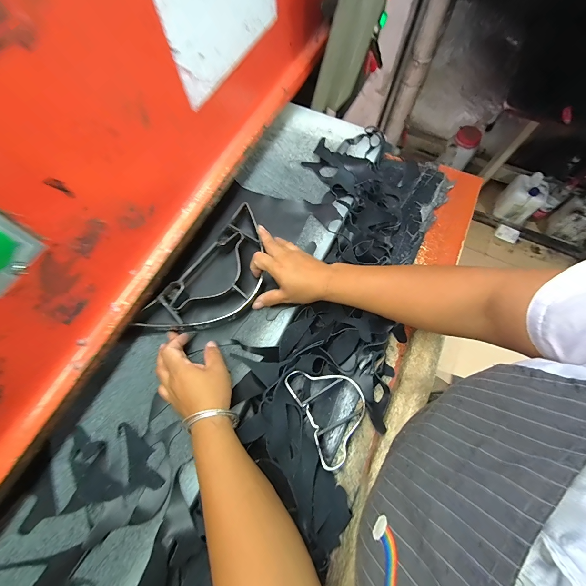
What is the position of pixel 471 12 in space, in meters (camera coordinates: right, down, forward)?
(0.805, -1.263, 1.275)

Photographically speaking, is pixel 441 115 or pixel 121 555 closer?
pixel 121 555

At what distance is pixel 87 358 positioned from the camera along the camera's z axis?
36.0 centimetres

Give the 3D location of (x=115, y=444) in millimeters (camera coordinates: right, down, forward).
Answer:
(-240, 205, 383)

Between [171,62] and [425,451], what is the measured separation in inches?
18.31

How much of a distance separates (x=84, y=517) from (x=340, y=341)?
405 millimetres

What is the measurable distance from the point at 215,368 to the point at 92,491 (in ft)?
0.72

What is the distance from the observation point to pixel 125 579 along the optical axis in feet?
1.09

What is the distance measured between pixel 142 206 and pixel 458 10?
5.761ft

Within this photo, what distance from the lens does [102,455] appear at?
1.249ft

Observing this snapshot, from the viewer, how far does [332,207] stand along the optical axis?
516mm

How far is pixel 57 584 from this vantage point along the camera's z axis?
0.33 metres

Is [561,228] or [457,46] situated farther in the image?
[561,228]

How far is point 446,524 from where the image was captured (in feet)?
0.57

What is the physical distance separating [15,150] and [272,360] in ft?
1.16

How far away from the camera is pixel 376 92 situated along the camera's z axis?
1616 mm

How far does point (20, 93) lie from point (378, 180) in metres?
0.52

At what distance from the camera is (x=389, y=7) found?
1268mm

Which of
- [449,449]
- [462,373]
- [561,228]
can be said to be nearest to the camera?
[449,449]

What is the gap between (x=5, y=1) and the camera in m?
0.18

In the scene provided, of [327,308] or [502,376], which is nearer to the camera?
[502,376]

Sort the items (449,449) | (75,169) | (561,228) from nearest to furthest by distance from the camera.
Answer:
1. (449,449)
2. (75,169)
3. (561,228)

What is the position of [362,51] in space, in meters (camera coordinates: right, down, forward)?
(0.164, -0.570, 0.669)
